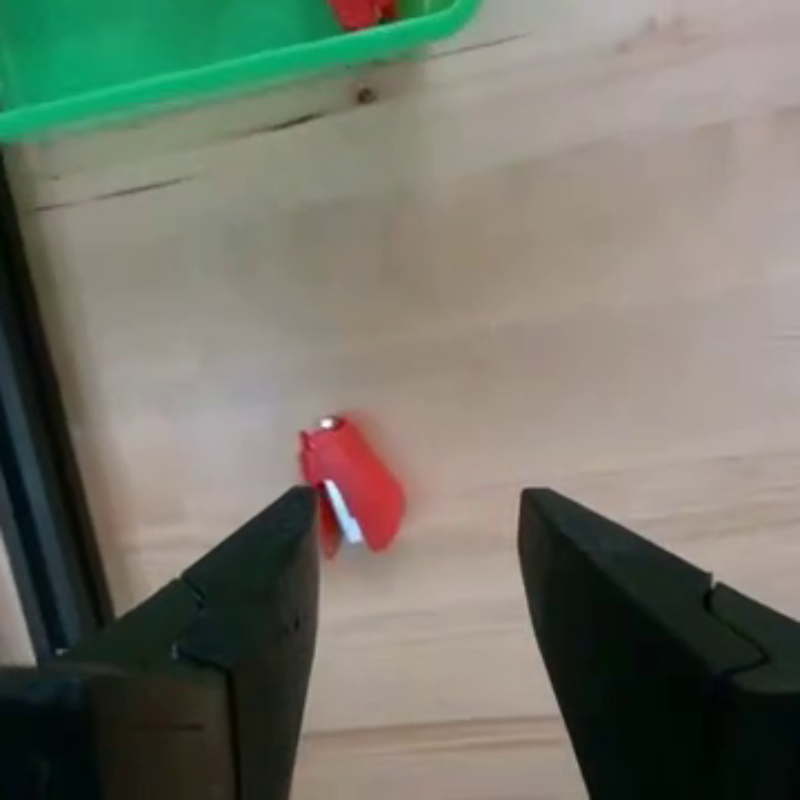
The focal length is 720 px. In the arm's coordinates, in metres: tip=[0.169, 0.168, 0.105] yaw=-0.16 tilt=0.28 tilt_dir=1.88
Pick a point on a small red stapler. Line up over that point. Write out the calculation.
Small red stapler: pixel (352, 483)
Where the gripper would land: (433, 435)
Error right in the image ≈ -0.023 m
Error up in the image ≈ -0.012 m
Image right, in the arm's axes = (cos(yaw), sin(yaw)) = (cos(-0.16), sin(-0.16)) = (0.987, -0.159)
Image up, in the arm's axes = (-sin(yaw), cos(yaw)) = (0.159, 0.987)
Move = error right × image right + error up × image up = -0.023 × (0.987, -0.159) + (-0.012) × (0.159, 0.987) = (-0.025, -0.008) m
Target = tip + move = (0.169, 0.168) + (-0.025, -0.008) = (0.144, 0.160) m
Distance to move = √((-0.025)² + (-0.008)²) = 0.026 m
Already lined up (within 0.02 m)? 0.026 ≥ 0.02, so no
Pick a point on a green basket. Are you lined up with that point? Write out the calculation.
Green basket: pixel (127, 54)
Where the gripper would land: (433, 435)
Error right in the image ≈ -0.089 m
Error up in the image ≈ 0.112 m
Image right, in the arm's axes = (cos(yaw), sin(yaw)) = (cos(-0.16), sin(-0.16)) = (0.987, -0.159)
Image up, in the arm's axes = (-sin(yaw), cos(yaw)) = (0.159, 0.987)
Move = error right × image right + error up × image up = -0.089 × (0.987, -0.159) + 0.112 × (0.159, 0.987) = (-0.070, 0.125) m
Target = tip + move = (0.169, 0.168) + (-0.070, 0.125) = (0.099, 0.293) m
Distance to move = √((-0.070)² + 0.125²) = 0.143 m
Lined up (within 0.02 m)? 0.143 ≥ 0.02, so no
